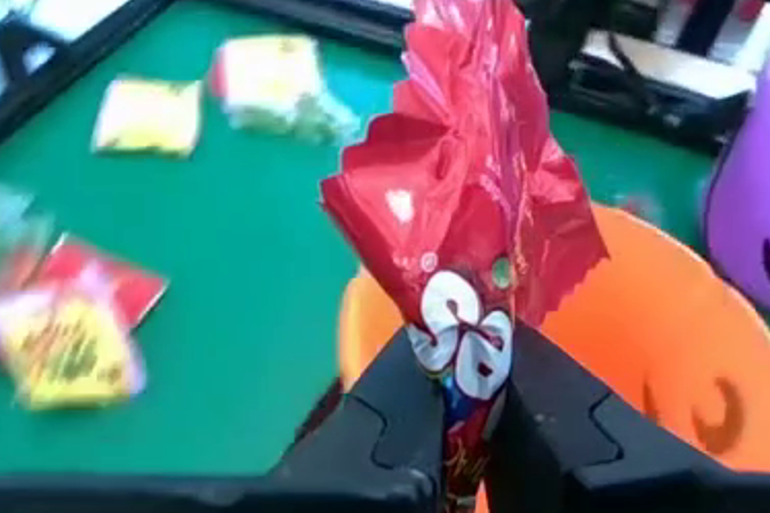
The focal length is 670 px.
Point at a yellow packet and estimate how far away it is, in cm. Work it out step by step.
Position in the image: (147, 120)
Edges: (98, 114), (199, 119)
Apparent size = √((199 − 98)² + (119 − 114)²) = 101 px
True size ≈ 7.6 cm
Distance from the camera = focal length × true size ÷ apparent size = 670 × 7.6 ÷ 101 = 50.4 cm
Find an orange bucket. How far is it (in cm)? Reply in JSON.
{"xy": [655, 324], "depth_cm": 32.0}
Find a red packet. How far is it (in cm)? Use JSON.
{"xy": [458, 209], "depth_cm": 8.7}
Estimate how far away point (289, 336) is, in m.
0.400
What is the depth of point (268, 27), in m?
0.637
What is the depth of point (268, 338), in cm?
39.8
